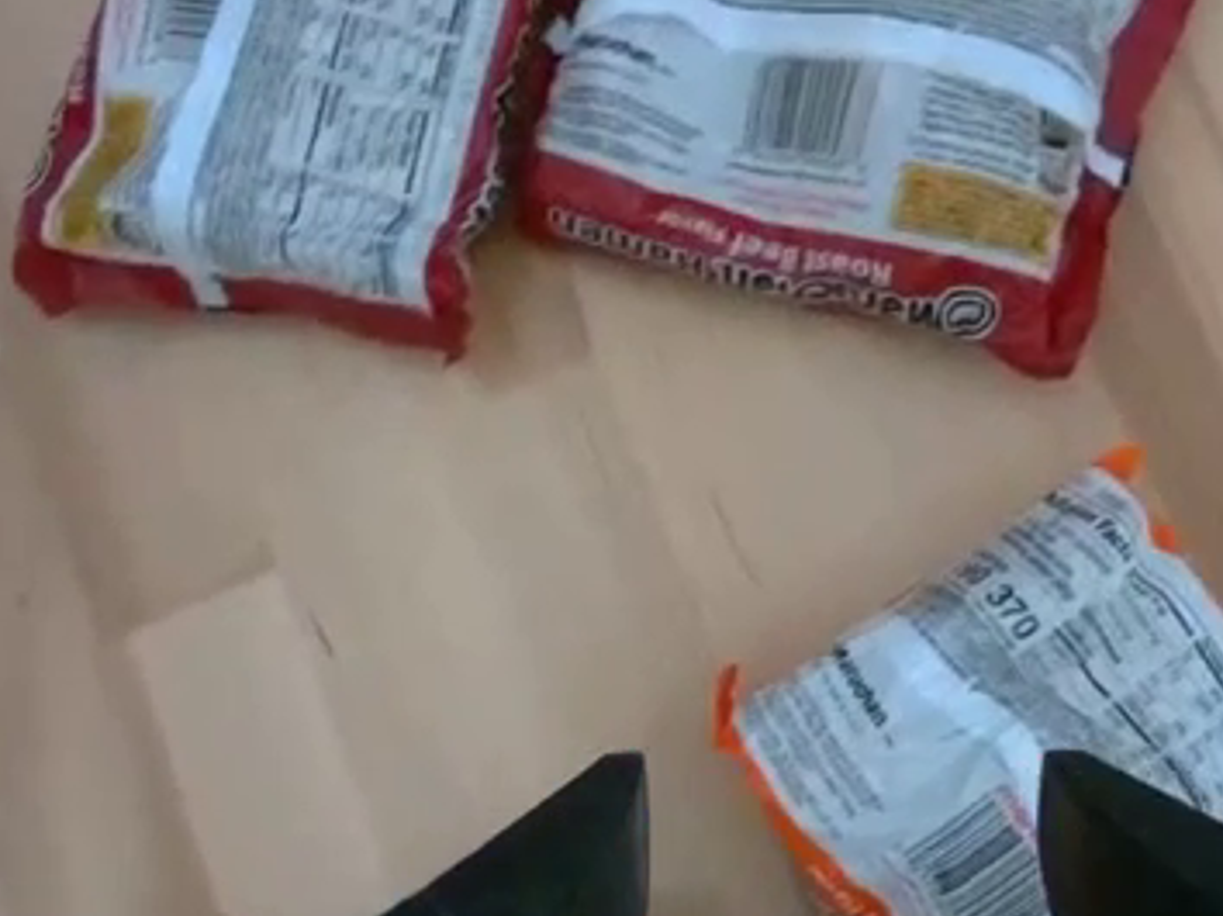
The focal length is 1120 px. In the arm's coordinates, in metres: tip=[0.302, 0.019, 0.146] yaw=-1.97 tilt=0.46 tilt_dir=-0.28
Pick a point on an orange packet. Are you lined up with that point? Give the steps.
Orange packet: pixel (975, 741)
Where the gripper would land: (839, 755)
Error right in the picture ≈ 0.027 m
Error up in the picture ≈ 0.003 m
Picture right, in the arm's axes = (cos(yaw), sin(yaw)) = (cos(-1.97), sin(-1.97)) = (-0.389, -0.921)
Picture up, in the arm's axes = (-sin(yaw), cos(yaw)) = (0.921, -0.389)
Move = error right × picture right + error up × picture up = 0.027 × (-0.389, -0.921) + 0.003 × (0.921, -0.389) = (-0.008, -0.026) m
Target = tip + move = (0.302, 0.019) + (-0.008, -0.026) = (0.294, -0.007) m
Length of the move = √((-0.008)² + (-0.026)²) = 0.027 m
Lined up (within 0.02 m)? 0.027 ≥ 0.02, so no
